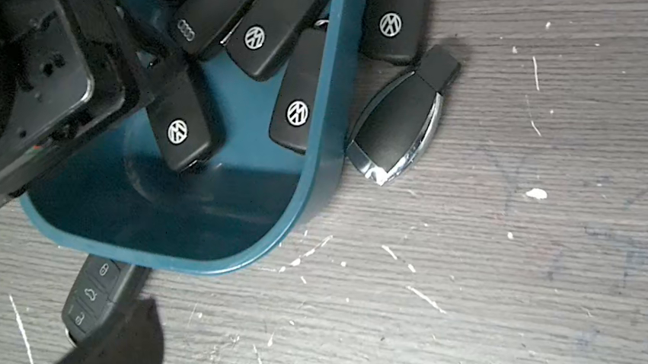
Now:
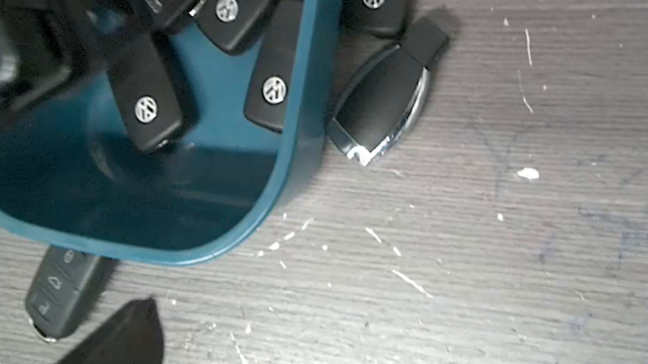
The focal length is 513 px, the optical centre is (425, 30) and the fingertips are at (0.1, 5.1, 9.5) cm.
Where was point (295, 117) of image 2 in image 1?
[317, 138]
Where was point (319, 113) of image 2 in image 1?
[339, 135]
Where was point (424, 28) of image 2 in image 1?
[437, 55]
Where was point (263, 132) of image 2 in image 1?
[286, 152]
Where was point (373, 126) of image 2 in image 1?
[389, 148]
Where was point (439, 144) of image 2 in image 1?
[452, 165]
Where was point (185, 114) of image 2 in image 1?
[213, 136]
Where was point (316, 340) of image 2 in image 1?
[334, 353]
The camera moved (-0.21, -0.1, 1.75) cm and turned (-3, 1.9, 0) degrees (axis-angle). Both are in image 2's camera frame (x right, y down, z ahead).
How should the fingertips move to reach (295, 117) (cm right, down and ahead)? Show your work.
Match in image 1: (317, 138)
Lens distortion: small
With the camera's turn undone = (317, 138) rotated by (3, -1.9, 0) degrees = (300, 111)
Disparity in y = 111 - 117 = -6 px, too small to triangulate
Estimated depth ≈ 19.8 cm
Right of the camera ≈ -5.0 cm
Down from the camera ≈ 3.1 cm
From the fingertips = (right, down, depth) - fingertips = (-5.0, 3.1, 19.8) - (0.1, 5.1, 9.5) = (-5.1, -2.0, 10.3) cm
Between the fingers? no
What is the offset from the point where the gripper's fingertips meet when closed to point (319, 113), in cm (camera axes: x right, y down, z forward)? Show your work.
Match in image 1: (339, 135)
Lens distortion: small
With the camera's turn undone = (339, 135) rotated by (3, -1.9, 0) degrees = (322, 108)
Disparity in y = 108 - 113 = -5 px, too small to triangulate
Estimated depth ≈ 23.7 cm
Right of the camera ≈ -4.9 cm
Down from the camera ≈ 3.6 cm
From the fingertips = (right, down, depth) - fingertips = (-4.9, 3.6, 23.7) - (0.1, 5.1, 9.5) = (-5.0, -1.5, 14.2) cm
Between the fingers? no
